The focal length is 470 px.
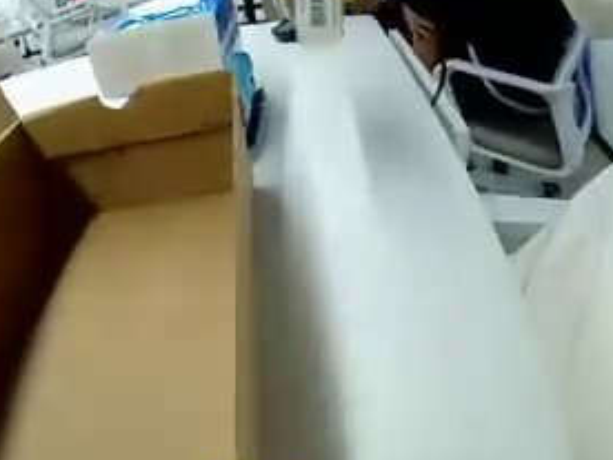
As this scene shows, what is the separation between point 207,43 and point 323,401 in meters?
0.25

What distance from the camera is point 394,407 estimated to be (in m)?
0.19

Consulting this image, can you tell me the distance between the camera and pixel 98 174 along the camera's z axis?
0.30 m

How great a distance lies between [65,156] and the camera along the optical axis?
29.0 cm

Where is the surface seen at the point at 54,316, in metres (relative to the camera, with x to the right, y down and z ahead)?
(-0.147, 0.049, 0.242)

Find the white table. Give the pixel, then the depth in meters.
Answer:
(400, 314), 0.237 meters

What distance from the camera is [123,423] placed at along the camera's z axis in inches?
7.32

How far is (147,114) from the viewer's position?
0.28 metres

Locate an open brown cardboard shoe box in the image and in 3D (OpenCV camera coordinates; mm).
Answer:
(56, 336), at (-139, 58, 229)

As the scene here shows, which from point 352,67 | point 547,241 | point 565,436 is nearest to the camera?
point 565,436

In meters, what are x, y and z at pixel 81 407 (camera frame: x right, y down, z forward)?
(-0.106, 0.084, 0.192)

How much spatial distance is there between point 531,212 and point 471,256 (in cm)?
22.6

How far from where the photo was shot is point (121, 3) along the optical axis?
1.87 metres

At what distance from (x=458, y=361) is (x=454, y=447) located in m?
0.05

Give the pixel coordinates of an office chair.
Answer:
[511, 103]

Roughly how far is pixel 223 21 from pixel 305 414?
28.5cm

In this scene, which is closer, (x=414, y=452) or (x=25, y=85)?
(x=414, y=452)

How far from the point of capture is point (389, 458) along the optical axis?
175 millimetres

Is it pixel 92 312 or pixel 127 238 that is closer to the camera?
pixel 92 312

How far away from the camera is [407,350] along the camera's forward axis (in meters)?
0.22
